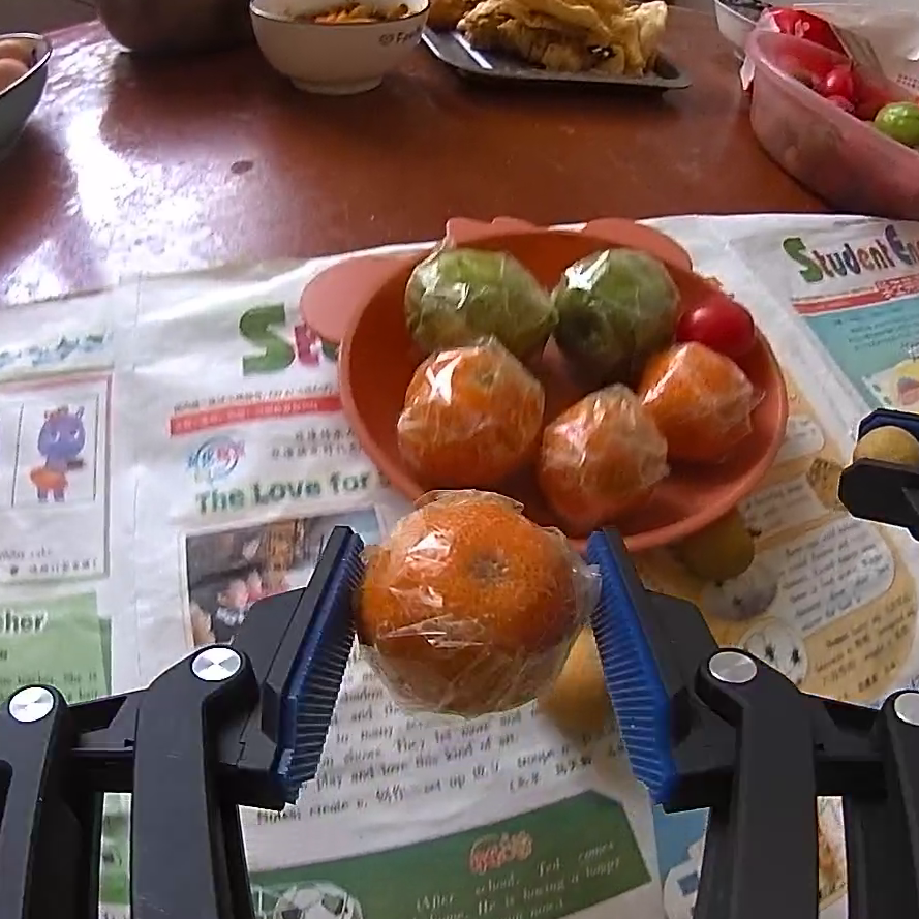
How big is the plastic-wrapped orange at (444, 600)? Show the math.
True size ≈ 3.9 cm
Edge pixels: (360, 591), (588, 617)
Size in the image = sqrt((588 - 360)^2 + (617 - 591)^2) = 229 px
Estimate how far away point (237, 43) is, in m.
0.401
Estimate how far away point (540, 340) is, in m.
0.213
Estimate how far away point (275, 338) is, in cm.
22.3
